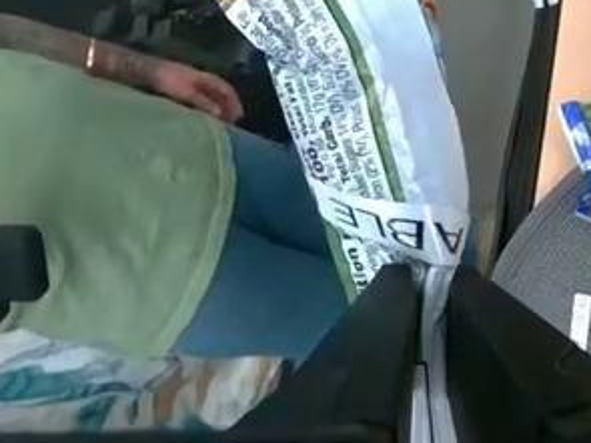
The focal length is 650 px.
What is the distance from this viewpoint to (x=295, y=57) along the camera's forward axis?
100 millimetres

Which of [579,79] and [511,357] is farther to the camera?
[579,79]

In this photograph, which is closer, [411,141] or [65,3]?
[411,141]

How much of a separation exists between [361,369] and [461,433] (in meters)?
0.027

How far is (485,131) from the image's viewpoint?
1.532 feet

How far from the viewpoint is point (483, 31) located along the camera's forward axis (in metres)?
0.495

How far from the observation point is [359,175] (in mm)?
101

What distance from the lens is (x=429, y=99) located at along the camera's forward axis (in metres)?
0.097

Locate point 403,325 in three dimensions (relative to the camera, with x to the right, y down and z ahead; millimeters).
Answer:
(13, 13, 80)

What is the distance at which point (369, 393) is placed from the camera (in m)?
0.064

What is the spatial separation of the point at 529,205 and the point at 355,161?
0.347 m

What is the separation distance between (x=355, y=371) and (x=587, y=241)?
343 millimetres

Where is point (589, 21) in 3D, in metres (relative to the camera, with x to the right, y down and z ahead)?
(0.197, -0.134, 0.409)

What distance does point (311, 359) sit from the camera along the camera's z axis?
0.072m

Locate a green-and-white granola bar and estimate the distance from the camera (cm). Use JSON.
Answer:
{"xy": [351, 77], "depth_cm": 9.7}

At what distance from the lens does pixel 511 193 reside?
43.2cm

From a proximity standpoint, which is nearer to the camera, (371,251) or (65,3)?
(371,251)
